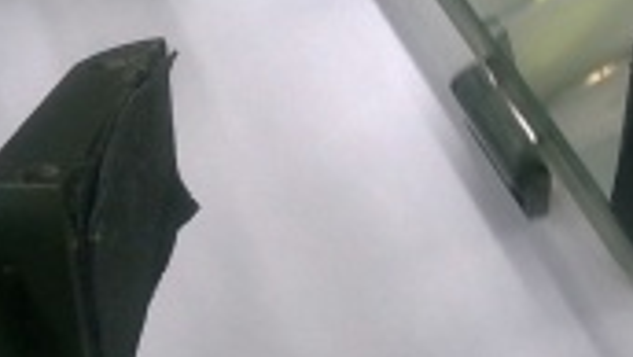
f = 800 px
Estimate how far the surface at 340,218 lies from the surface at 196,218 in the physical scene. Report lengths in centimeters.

3.7

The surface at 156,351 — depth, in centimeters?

19.0

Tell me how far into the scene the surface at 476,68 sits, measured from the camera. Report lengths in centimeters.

14.6

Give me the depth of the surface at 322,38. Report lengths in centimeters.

20.2

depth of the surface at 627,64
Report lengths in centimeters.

17.4

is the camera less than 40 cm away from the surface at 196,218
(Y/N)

Y

